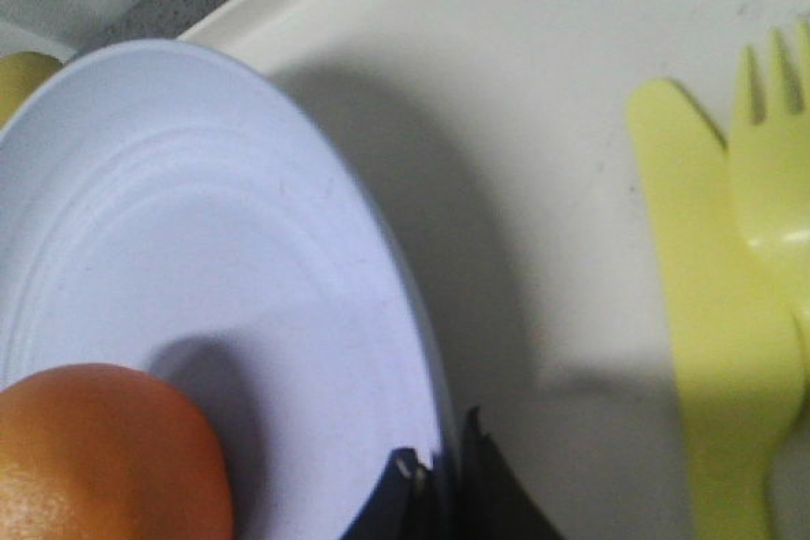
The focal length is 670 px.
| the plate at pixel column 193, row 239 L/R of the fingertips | left |
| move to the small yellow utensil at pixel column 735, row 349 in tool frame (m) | right 0.051, up 0.022 and forward 0.013 |
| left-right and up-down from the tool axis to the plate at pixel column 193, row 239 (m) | left 0.070 and up 0.024 |
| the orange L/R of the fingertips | left |
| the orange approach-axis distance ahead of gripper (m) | 0.021 |
